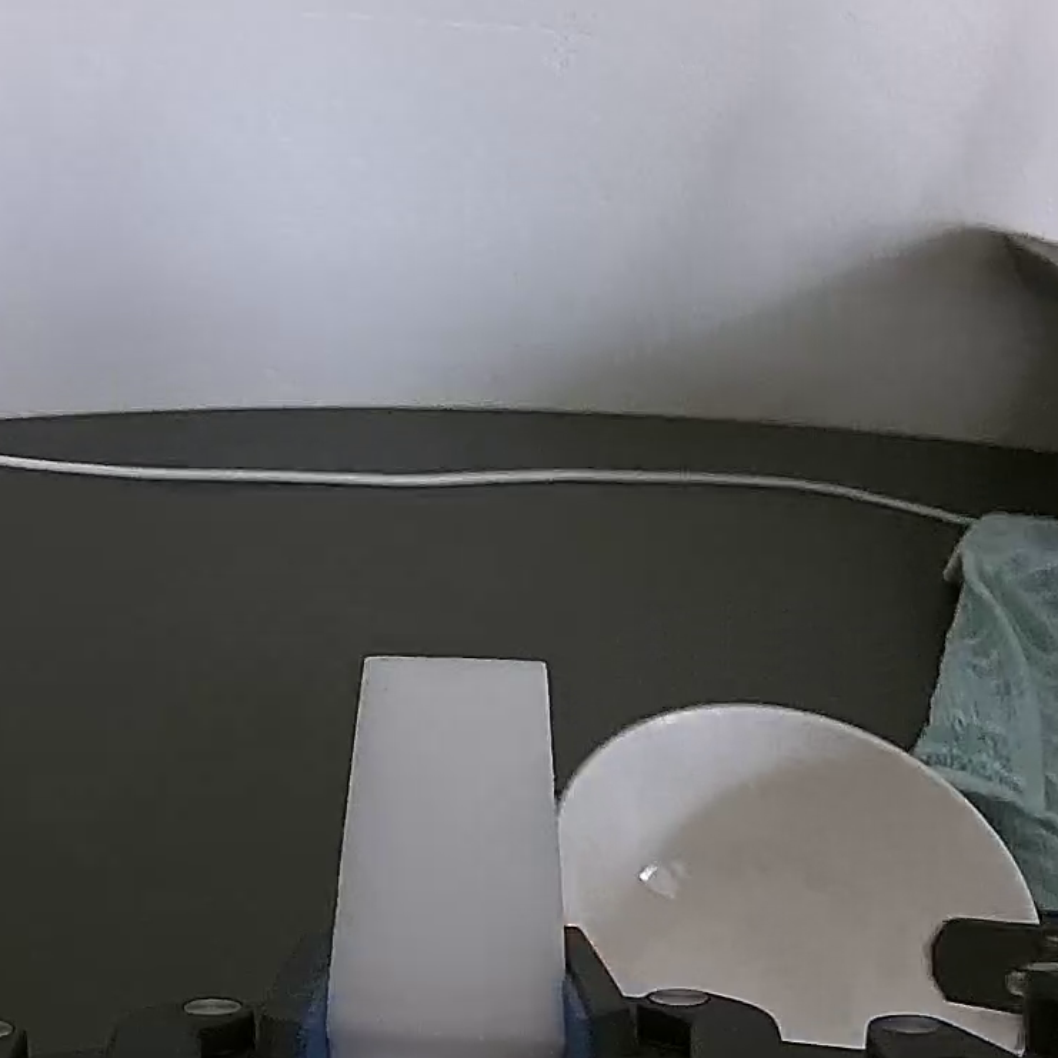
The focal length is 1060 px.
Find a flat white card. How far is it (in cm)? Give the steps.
Position in the image: (447, 844)
Edge pixels: (331, 953), (563, 953)
Apparent span = 563 - 331 = 232 px
Physical span ≈ 2.7 cm
Distance = focal length · physical span / apparent span = 1060 · 2.7 / 232 = 12.3 cm
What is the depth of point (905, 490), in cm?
48.7
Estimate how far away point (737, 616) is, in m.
0.381
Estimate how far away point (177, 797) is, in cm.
28.3
